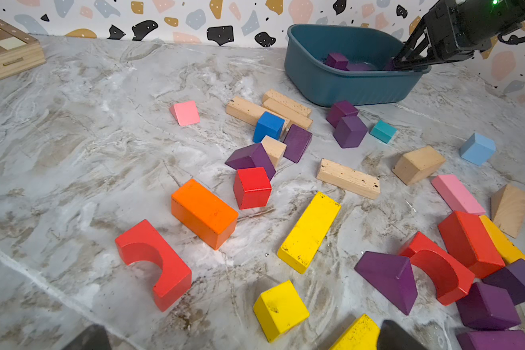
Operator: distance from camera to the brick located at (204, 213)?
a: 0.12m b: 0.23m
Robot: b
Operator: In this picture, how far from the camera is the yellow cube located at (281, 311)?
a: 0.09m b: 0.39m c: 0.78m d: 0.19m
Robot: d
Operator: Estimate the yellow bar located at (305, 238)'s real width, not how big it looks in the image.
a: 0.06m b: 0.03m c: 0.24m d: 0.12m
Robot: b
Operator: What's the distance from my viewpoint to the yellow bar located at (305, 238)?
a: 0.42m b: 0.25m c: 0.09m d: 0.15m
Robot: b
